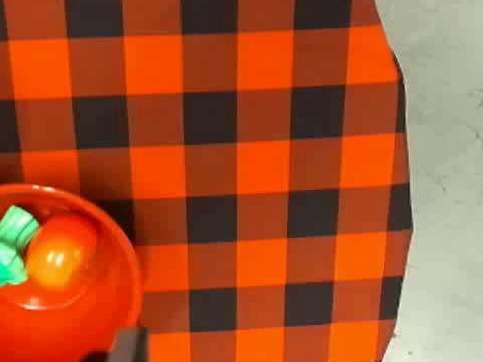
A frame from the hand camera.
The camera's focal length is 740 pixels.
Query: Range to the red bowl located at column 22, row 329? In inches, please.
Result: 24 in.
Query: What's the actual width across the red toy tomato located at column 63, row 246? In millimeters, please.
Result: 42 mm.
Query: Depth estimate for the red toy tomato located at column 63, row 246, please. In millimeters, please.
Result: 531 mm.
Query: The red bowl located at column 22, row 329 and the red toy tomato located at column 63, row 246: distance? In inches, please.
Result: 4 in.
